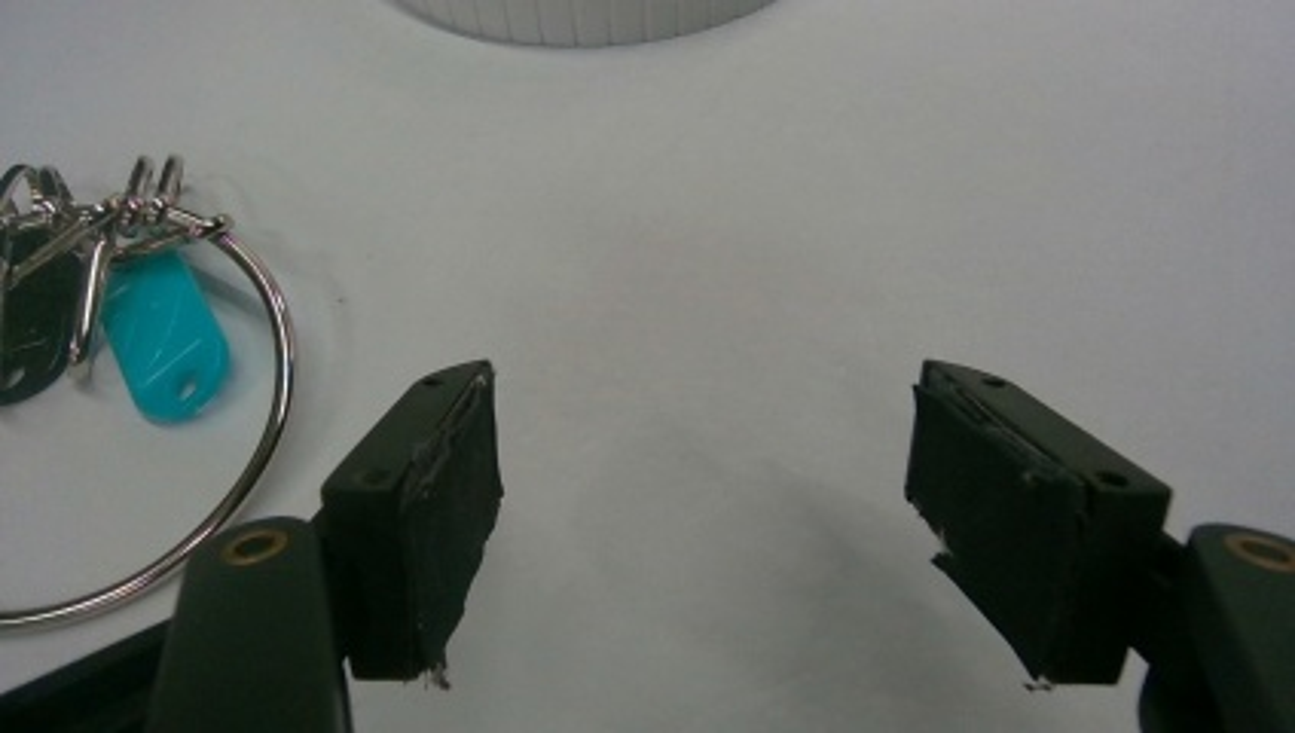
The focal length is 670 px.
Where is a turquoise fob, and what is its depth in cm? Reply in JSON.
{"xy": [169, 343], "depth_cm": 13.6}
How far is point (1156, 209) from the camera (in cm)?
16.0
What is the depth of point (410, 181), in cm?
16.9
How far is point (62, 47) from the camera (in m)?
0.20
